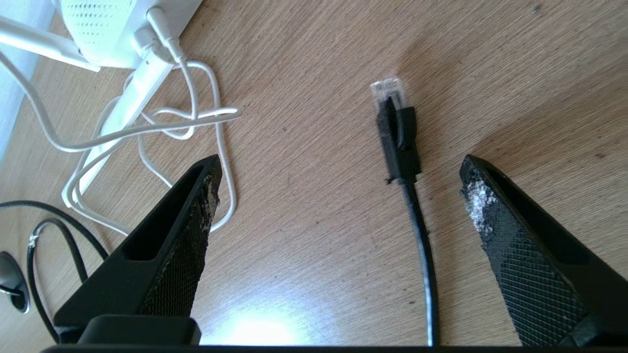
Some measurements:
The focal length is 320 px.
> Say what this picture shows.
Two black gripper fingers are open over a wood-grain surface, with a black cable ending in a clear plug lying between them and a white device with white cables off to the upper left.
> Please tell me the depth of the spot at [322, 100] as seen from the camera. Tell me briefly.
Maybe 0.150 metres.
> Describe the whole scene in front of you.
You are looking at a brown wood-grain surface with your two black, textured fingers spread open. A black cable with a clear plastic plug lies between them, its plug end pointing away from you. At the upper left is a white device with white cables plugged into it and looped beside it, and a black cable curls at the lower left.
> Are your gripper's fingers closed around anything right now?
No, the fingers are open and nothing is held between them.
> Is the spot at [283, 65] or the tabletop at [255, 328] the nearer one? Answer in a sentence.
The spot at [283, 65] is closer to the camera.
